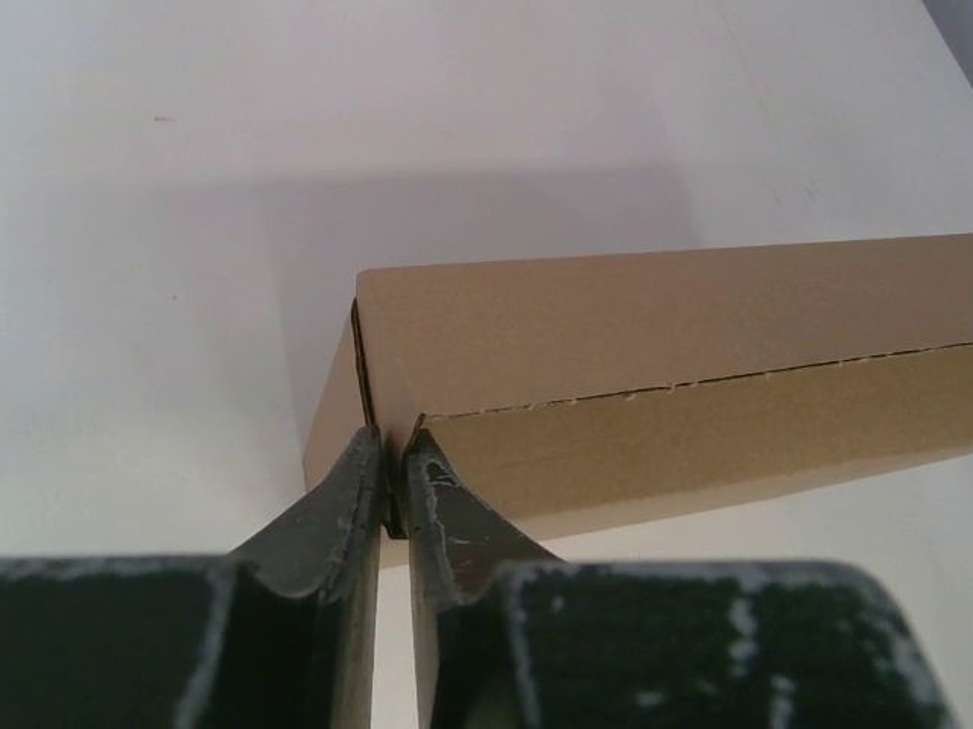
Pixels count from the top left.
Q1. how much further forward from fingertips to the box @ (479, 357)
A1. About 1.1 centimeters.

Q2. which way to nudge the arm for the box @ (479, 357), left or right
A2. Right.

